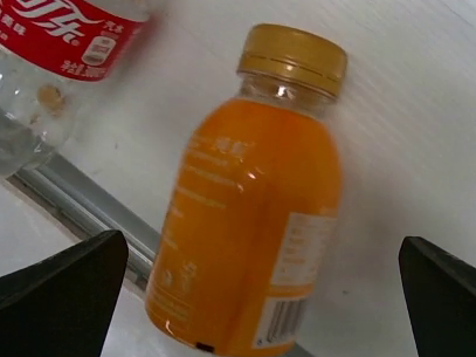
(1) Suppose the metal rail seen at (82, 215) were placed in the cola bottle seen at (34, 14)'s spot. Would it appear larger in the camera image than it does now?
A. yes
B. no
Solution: A
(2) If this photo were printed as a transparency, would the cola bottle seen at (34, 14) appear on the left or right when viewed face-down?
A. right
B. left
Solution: A
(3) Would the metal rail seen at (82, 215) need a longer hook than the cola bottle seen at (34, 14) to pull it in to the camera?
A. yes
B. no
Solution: A
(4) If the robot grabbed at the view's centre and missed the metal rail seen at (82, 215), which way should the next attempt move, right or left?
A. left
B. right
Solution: A
